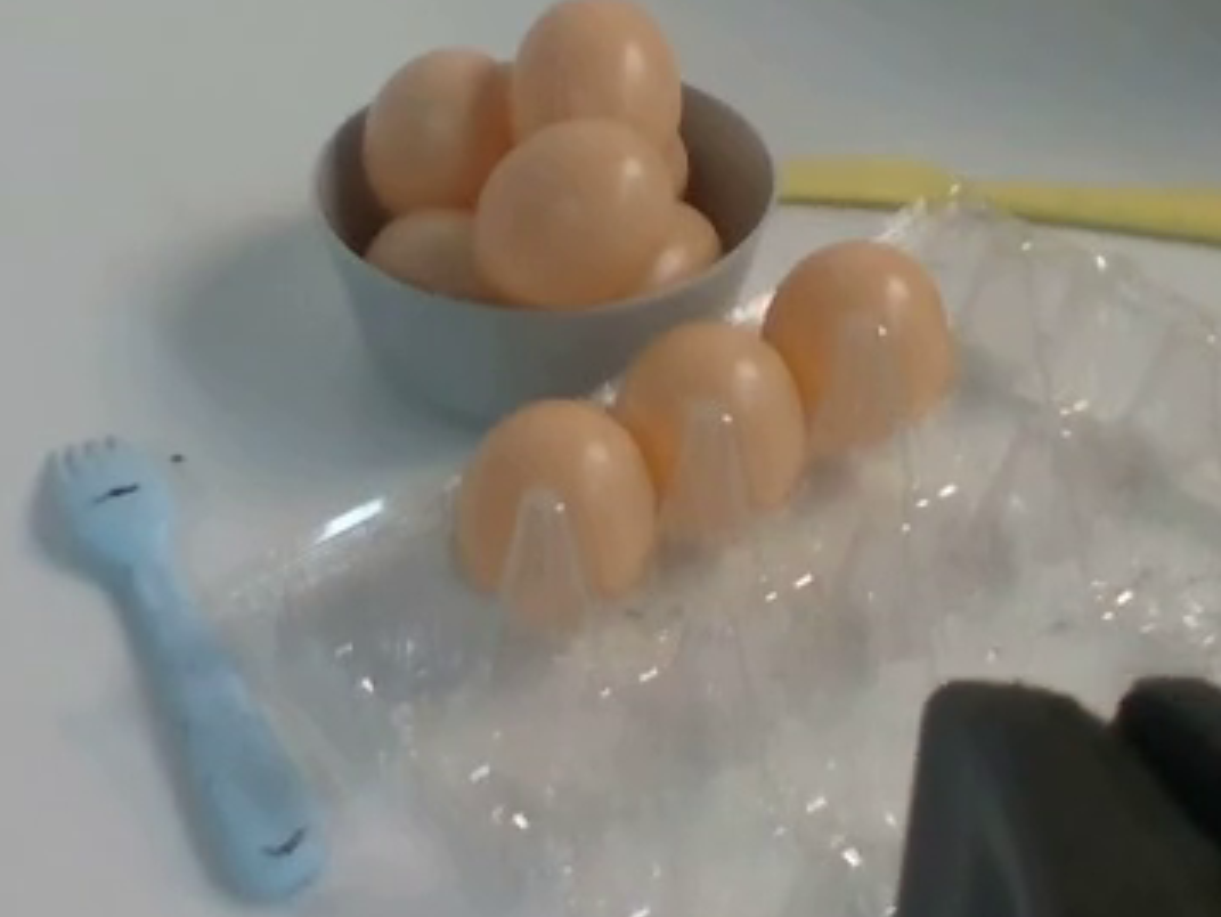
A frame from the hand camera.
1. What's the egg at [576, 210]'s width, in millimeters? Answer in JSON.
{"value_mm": 47}
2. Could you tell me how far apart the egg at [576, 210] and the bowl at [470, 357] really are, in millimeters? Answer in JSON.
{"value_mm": 47}
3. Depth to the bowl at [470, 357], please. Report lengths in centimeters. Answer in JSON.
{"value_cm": 51.7}
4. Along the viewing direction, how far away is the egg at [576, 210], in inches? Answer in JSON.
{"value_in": 19.5}
